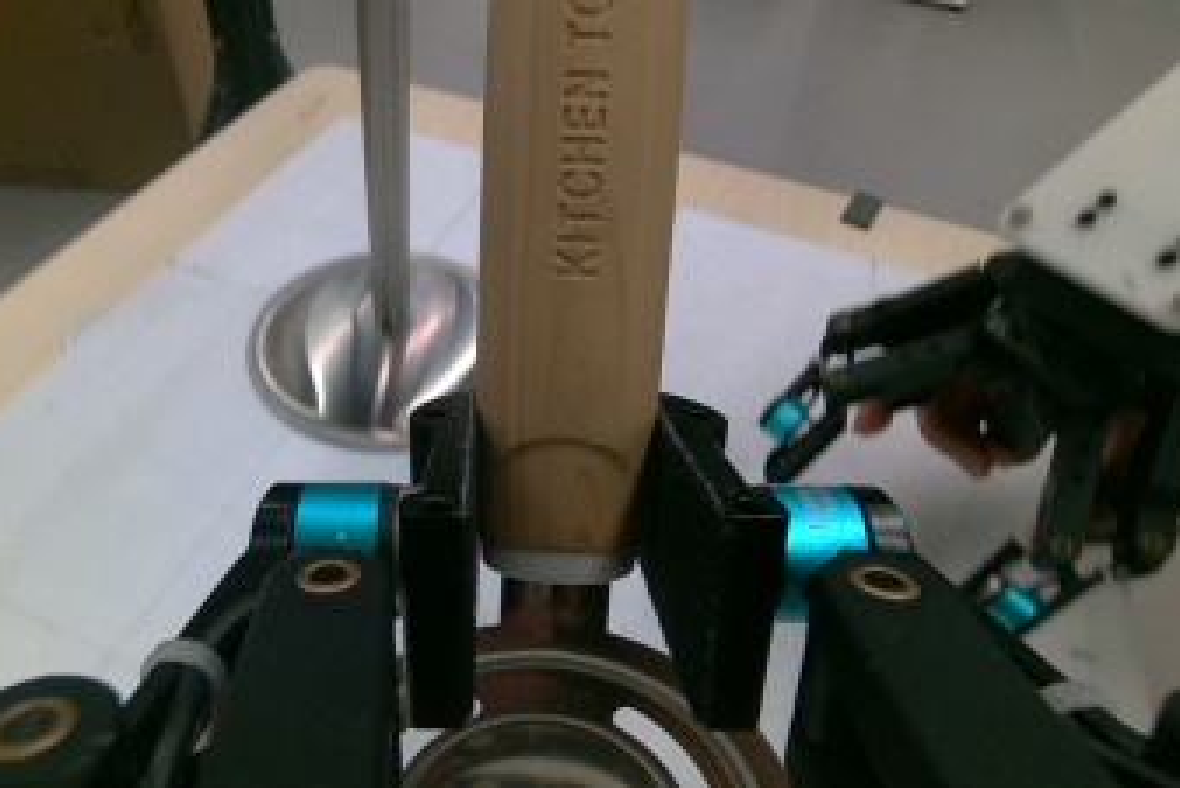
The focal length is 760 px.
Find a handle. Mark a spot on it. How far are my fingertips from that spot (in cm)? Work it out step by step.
Where the fingertips would meet: at (551, 470), depth ≈ 11.4 cm
Handle: at (579, 264), depth ≈ 7.6 cm
Forward = object depth - fingertip depth = 7.6 - 11.4 = -3.8 cm
Right of the fingertips ≈ 0.0 cm
Down from the fingertips ≈ -2.3 cm
Total distance = sqrt(forward^2 + right^2 + down^2) = sqrt((-3.8)^2 + 0.0^2 + (-2.3)^2) = 4.4 cm
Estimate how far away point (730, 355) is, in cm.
41.4
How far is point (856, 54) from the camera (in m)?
2.20
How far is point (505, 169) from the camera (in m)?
0.08
